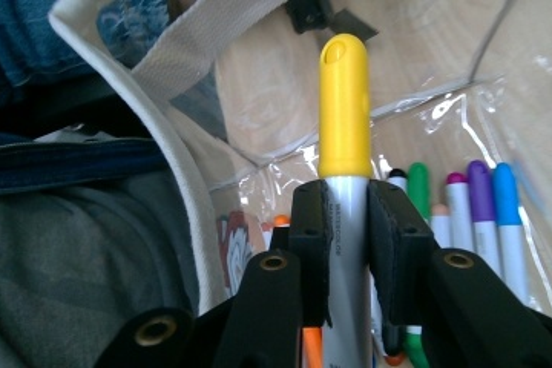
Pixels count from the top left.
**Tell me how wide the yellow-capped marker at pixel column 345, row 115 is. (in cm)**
2.0cm

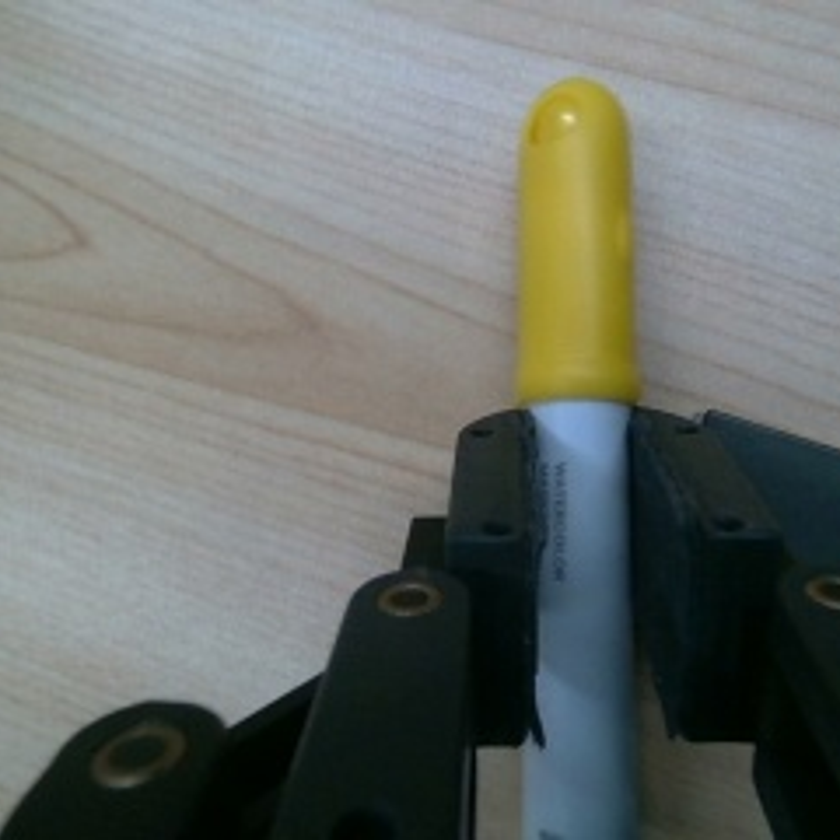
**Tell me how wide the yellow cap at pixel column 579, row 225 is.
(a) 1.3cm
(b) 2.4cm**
(a)

